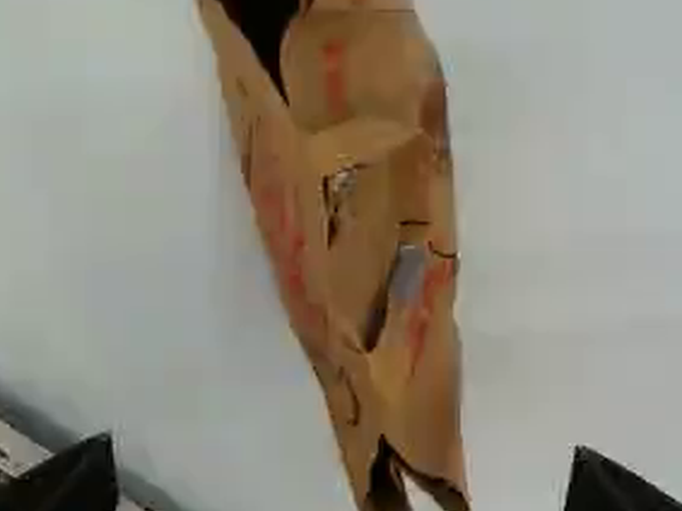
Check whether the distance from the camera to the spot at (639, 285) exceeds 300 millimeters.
yes
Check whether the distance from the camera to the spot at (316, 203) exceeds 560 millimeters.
no
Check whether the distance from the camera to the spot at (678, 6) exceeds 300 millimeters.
yes
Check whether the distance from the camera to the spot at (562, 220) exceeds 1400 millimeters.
no
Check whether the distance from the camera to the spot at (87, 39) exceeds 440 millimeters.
yes
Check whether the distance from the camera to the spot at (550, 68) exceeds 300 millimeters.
yes
